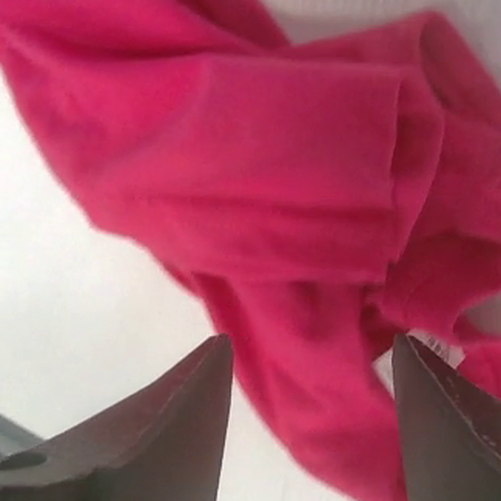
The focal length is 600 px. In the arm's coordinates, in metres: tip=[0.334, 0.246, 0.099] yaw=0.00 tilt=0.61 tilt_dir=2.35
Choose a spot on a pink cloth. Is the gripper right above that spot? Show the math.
Pink cloth: at (336, 187)
Spot straight below the gripper: (389, 259)
Offset right in the image ~ -0.014 m
Offset up in the image ~ 0.026 m
Image right, in the arm's axes = (cos(yaw), sin(yaw)) = (cos(0.00), sin(0.00)) = (1.000, 0.000)
Image up, in the arm's axes = (-sin(yaw), cos(yaw)) = (0.000, 1.000)
Move = offset right * image right + offset up * image up = -0.014 * (1.000, 0.000) + 0.026 * (0.000, 1.000) = (-0.014, 0.026) m
Goal = tip + move = (0.334, 0.246) + (-0.014, 0.026) = (0.320, 0.272) m
Length of the move = sqrt((-0.014)**2 + 0.026**2) = 0.030 m
Lined up (within 0.02 m)? 0.030 >= 0.02, so no
